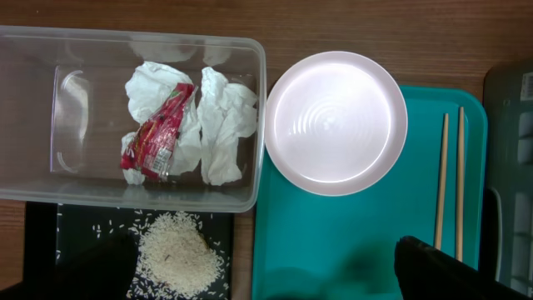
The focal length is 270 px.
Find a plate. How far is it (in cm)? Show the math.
Location: (336, 117)
Edges: (336, 52), (336, 195)
Apparent size = 195 - 52 = 143 px
Physical size ≈ 18.8 cm
Depth = focal length · physical size / apparent size = 270 · 18.8 / 143 = 35.5 cm
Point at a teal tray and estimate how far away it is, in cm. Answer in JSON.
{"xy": [326, 237], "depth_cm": 38.0}
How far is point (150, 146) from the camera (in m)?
0.34
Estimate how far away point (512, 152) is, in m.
0.33
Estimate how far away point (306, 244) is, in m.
0.38
